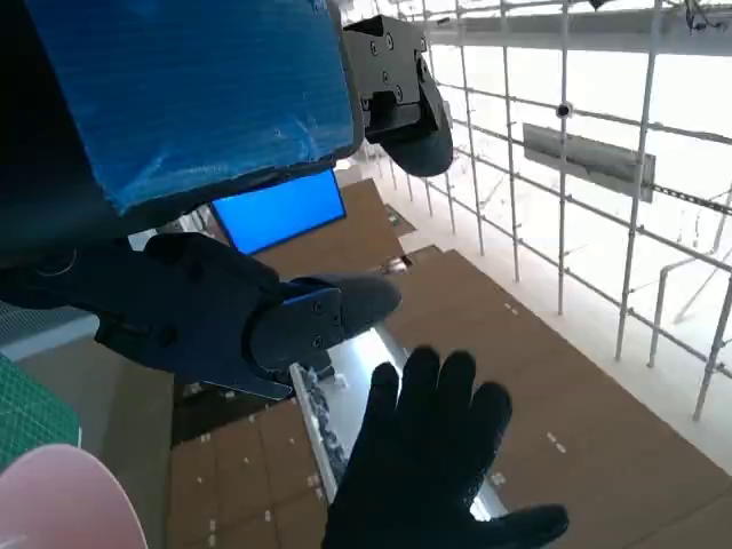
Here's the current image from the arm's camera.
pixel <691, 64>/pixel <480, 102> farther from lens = pixel <480, 102>
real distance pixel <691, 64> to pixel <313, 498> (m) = 2.79
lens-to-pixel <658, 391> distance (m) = 2.59
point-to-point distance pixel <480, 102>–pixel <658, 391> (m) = 2.64
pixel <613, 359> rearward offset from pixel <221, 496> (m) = 0.71
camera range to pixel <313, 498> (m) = 2.08
